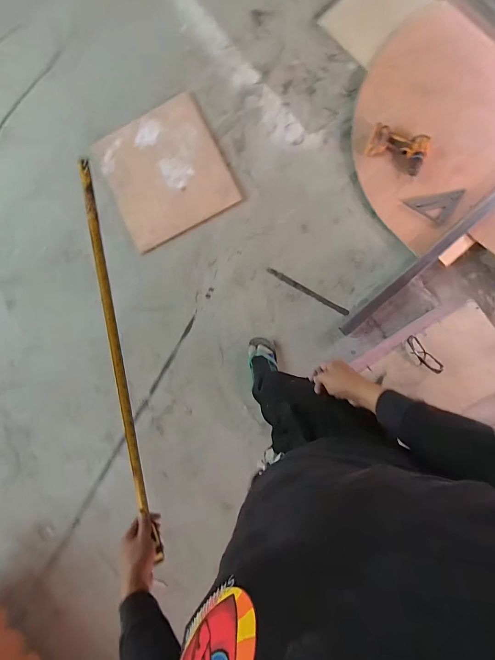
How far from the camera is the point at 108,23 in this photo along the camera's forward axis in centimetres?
145.1

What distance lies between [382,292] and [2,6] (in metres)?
2.04

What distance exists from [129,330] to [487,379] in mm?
1313

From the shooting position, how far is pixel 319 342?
1.32 meters

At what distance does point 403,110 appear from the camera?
1.33 meters

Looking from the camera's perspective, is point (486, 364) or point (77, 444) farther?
point (77, 444)

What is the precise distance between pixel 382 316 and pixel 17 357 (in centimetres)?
157.6

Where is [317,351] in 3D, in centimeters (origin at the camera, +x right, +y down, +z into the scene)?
(28.2, 8.9, 131.5)

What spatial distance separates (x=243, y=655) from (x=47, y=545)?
1.67m

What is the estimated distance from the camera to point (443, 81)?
1260 millimetres

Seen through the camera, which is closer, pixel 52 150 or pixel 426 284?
pixel 426 284

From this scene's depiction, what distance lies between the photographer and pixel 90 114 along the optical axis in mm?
1539

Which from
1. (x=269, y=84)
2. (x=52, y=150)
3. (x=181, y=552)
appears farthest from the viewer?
(x=52, y=150)

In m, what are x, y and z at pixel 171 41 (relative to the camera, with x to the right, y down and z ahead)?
(-0.331, -1.263, 1.418)

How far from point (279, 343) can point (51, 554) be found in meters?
1.38

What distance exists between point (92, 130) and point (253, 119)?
31.87 inches

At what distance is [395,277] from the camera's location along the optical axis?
51.14 inches

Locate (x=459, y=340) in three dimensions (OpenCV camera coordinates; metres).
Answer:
(0.685, 0.033, 1.044)

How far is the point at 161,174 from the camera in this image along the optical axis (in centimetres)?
141.1

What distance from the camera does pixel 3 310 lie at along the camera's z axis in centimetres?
143.9

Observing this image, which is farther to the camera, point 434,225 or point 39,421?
point 39,421

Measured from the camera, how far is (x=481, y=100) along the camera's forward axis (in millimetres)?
1246

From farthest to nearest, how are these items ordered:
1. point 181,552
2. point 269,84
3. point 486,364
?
point 269,84 → point 181,552 → point 486,364
